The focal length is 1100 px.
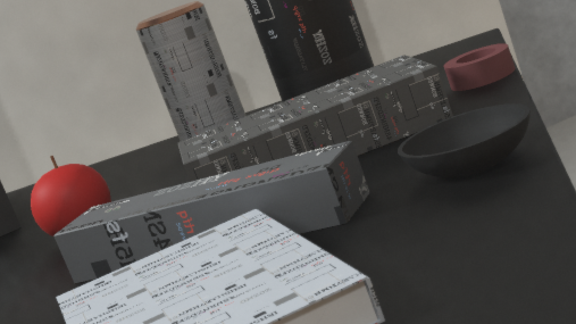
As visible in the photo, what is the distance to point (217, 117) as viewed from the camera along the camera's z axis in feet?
3.282

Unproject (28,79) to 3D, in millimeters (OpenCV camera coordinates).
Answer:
(-281, -90, 1204)

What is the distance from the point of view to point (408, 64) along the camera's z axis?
2.638ft

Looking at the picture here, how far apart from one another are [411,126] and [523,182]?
190mm

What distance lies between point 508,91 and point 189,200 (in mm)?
264

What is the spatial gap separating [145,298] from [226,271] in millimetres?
43

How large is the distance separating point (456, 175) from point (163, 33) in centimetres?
42.8

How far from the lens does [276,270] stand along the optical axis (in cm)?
52.2

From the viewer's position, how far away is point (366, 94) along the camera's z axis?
29.90 inches

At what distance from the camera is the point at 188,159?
758mm

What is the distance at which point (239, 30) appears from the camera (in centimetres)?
116.4

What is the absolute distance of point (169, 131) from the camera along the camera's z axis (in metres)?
1.202

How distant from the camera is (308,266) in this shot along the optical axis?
1.674 feet

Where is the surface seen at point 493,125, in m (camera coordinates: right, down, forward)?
(0.125, -0.022, 0.668)
